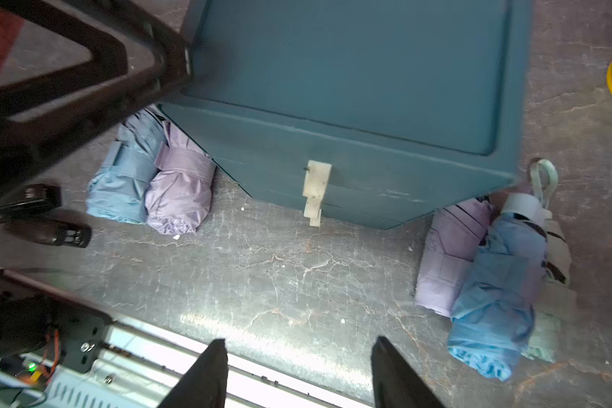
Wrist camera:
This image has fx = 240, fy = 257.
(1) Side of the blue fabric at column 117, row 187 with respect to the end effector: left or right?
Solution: Left, no doubt.
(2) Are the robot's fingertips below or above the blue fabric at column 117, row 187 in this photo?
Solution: The robot's fingertips appear below the blue fabric at column 117, row 187 in the photo.
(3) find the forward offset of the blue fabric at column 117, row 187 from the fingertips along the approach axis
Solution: 0.200 m ahead.
